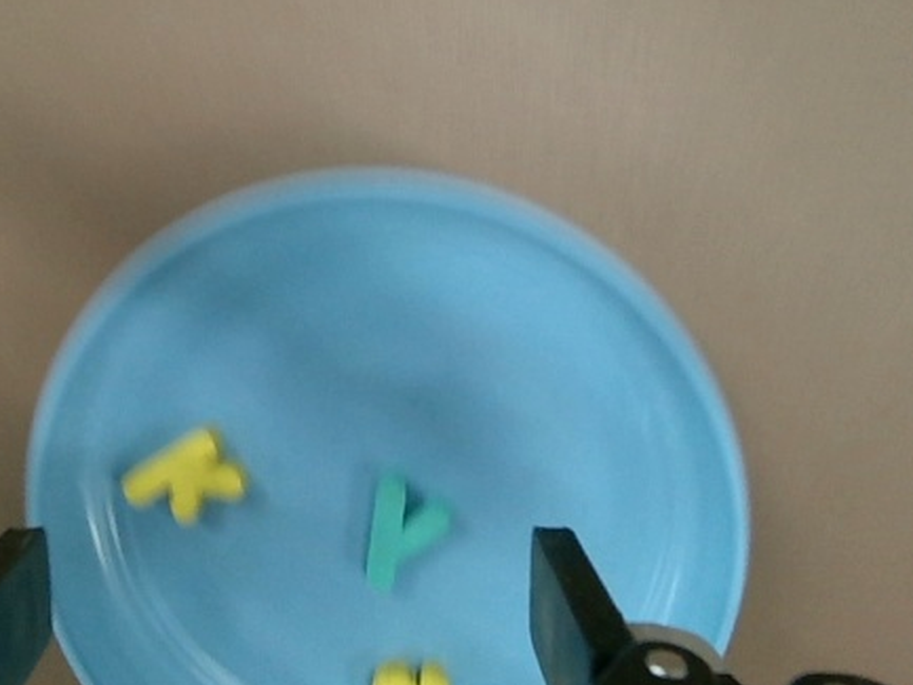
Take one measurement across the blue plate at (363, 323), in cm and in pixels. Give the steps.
True size ~ 19.2 cm
Edges: (30, 452), (736, 452)
Size in the image = 736 - 30 = 706 px
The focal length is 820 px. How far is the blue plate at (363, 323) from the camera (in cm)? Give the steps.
Distance from the camera = focal length * true size / size in the image = 820 * 19.2 / 706 = 22.3 cm
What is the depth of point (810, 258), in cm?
22.7
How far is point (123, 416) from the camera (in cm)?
24.1
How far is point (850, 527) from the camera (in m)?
0.234
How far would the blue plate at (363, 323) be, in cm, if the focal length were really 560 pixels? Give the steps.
Distance from the camera = focal length * true size / size in the image = 560 * 19.2 / 706 = 15.2 cm
